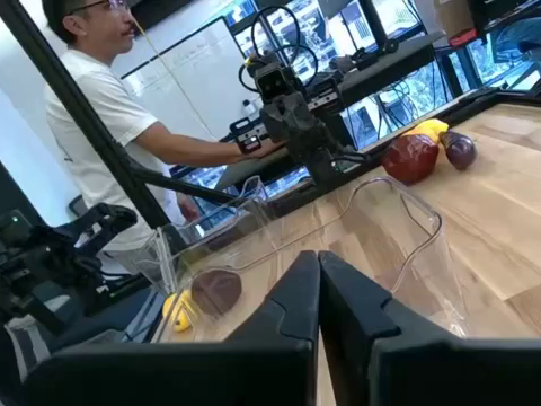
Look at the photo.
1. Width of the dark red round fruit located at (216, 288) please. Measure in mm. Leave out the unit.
70
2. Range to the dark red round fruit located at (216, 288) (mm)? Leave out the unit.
523
